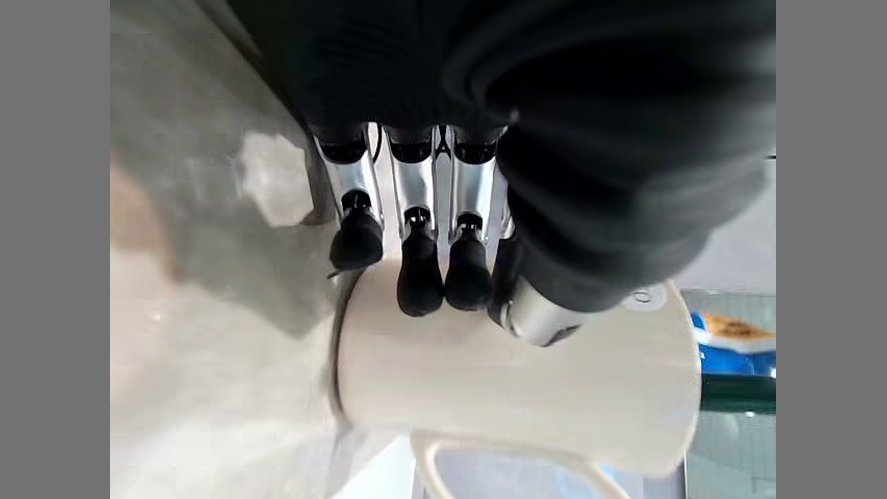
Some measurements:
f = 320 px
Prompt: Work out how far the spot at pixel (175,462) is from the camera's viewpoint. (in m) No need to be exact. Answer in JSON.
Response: {"value_m": 0.08}

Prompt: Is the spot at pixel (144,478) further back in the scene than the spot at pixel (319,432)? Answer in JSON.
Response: {"value": false}

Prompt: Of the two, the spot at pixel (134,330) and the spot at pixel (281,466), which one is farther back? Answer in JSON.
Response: {"value": "spot at pixel (281,466)"}

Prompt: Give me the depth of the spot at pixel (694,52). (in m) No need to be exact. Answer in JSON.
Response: {"value_m": 0.04}

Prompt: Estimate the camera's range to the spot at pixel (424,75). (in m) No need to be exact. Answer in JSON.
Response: {"value_m": 0.06}

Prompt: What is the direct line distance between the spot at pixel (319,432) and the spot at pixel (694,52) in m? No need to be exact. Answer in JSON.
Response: {"value_m": 0.17}

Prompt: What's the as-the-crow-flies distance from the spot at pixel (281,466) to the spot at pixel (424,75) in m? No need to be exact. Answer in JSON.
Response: {"value_m": 0.14}

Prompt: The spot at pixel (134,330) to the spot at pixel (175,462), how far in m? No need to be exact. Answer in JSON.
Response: {"value_m": 0.04}

